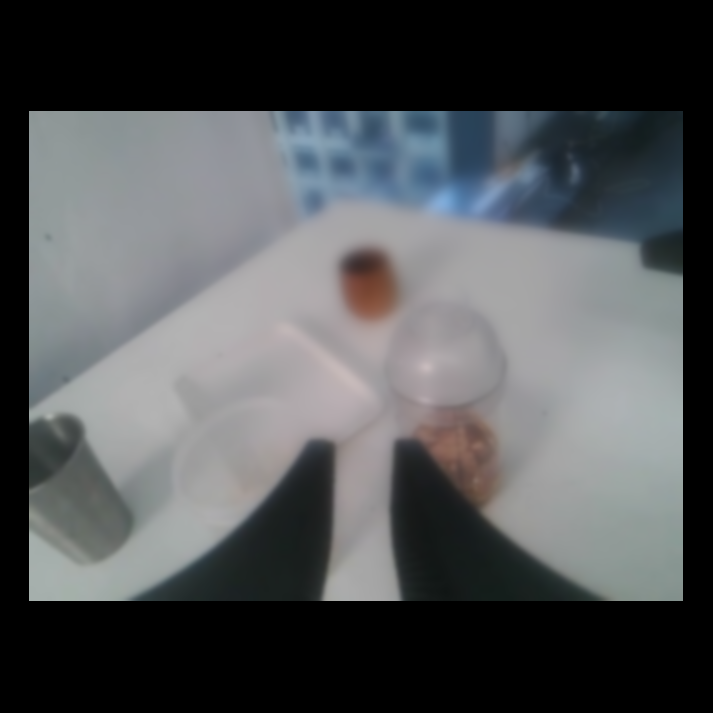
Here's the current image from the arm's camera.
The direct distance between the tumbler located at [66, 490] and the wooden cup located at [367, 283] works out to 39.8 centimeters.
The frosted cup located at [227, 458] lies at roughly 53.8 centimeters from the camera.
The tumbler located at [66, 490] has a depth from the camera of 40.7 centimeters.
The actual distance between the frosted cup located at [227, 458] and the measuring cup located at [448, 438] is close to 27.6 centimeters.
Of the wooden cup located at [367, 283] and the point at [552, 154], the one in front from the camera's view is the wooden cup located at [367, 283].
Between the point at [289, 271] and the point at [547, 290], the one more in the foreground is the point at [547, 290].
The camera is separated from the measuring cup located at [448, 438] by 35.8 centimeters.
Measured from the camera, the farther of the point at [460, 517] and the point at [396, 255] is the point at [396, 255].
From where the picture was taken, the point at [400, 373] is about 34.3 centimeters away.
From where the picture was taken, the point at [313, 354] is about 64.6 centimeters away.
